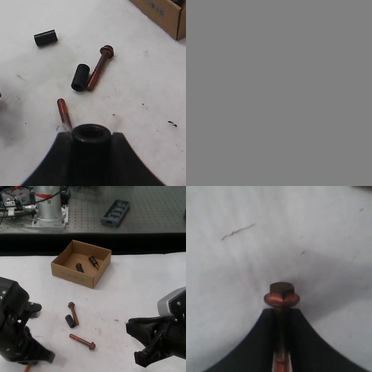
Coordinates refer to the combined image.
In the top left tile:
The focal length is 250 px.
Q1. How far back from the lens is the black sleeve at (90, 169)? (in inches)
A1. Roughly 4.2 in from the viewpoint.

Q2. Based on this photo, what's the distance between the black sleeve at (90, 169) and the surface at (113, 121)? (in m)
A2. Roughly 0.183 m.

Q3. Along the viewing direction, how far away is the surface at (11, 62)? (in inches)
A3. The depth is 14.8 in.

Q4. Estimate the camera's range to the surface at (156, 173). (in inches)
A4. Approximately 9.6 in.

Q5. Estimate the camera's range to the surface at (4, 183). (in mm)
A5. Approximately 259 mm.

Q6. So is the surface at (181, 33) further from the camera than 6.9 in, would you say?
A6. Yes

